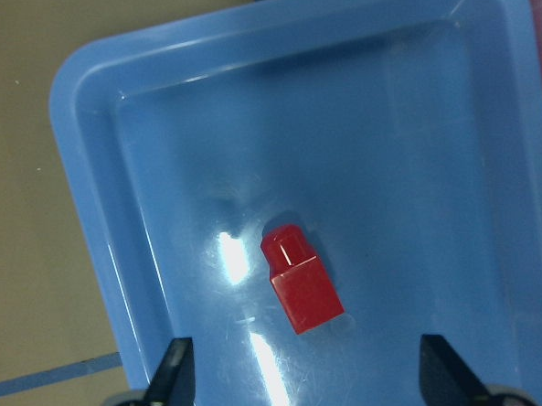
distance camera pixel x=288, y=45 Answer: Maybe 24.5 cm.
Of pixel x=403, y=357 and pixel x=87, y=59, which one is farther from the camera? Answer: Pixel x=403, y=357 is more distant.
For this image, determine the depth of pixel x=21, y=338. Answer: 27.1 cm or so.
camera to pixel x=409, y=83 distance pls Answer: Estimated at 25.7 cm.
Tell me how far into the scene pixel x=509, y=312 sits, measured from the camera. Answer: Maybe 27.4 cm.
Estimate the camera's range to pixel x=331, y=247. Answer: 26.9 cm.
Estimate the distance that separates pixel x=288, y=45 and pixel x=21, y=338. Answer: Looks like 24.7 cm.
